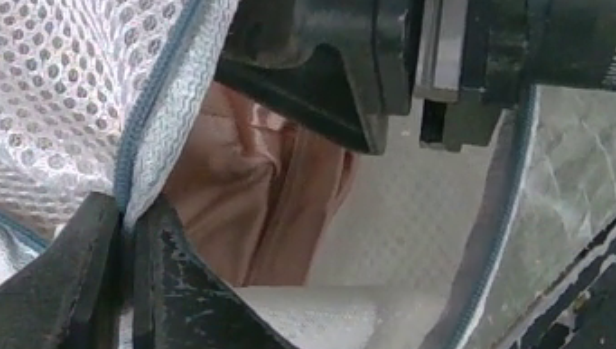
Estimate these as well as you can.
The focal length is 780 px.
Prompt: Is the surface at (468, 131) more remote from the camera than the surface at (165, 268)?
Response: Yes

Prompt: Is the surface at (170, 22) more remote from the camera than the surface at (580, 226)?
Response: No

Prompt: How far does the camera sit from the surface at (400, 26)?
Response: 13.2 centimeters

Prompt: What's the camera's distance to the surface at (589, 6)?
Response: 14.3 centimeters

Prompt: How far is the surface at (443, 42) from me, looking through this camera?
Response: 13.7 centimeters

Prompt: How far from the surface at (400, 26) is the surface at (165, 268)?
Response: 5.9 centimeters

